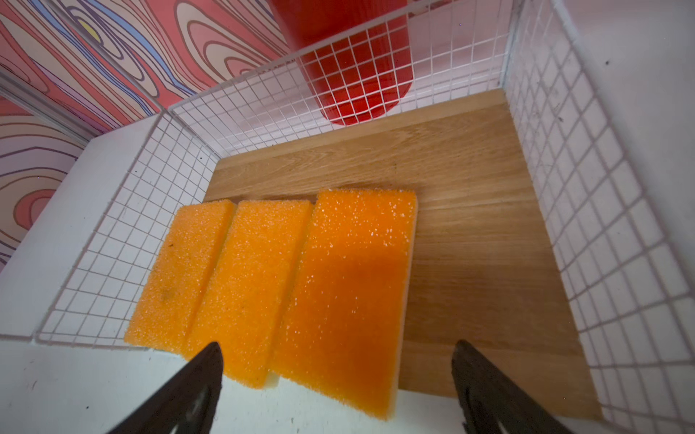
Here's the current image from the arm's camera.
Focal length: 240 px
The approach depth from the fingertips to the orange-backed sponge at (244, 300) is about 0.06 meters.
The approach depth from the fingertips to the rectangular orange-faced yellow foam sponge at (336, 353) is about 0.02 meters.
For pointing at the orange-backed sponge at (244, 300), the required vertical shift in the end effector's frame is down.
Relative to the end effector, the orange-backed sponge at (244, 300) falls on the left.
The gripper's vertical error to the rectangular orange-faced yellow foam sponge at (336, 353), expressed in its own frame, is 0.03 meters down.
